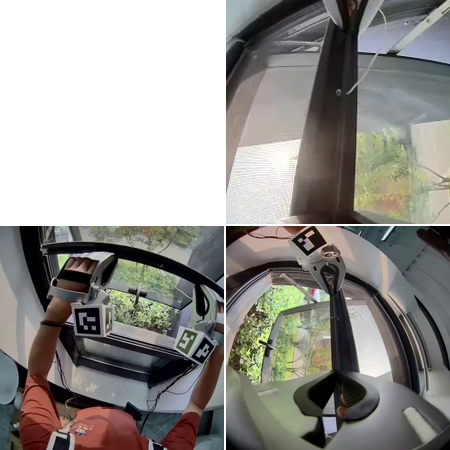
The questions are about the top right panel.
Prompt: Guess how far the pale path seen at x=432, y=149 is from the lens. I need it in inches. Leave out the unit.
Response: 13.4

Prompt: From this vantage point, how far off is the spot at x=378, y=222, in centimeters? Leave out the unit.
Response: 7.7

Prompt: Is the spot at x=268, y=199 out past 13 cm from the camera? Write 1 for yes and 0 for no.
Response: 1

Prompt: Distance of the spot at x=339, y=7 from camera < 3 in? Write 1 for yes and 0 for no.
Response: 0

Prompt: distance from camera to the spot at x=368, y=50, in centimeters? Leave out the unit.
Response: 47.4

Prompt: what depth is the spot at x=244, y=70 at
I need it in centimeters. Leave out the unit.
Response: 43.4

